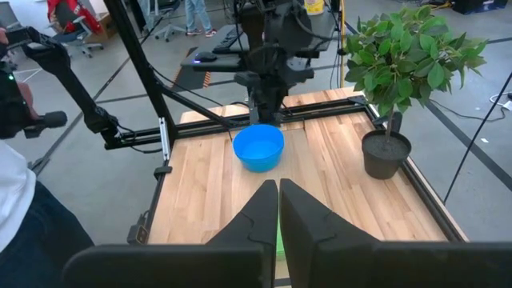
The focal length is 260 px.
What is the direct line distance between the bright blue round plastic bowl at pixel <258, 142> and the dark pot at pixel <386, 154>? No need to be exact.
336mm
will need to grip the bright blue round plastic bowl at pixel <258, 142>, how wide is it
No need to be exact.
115mm
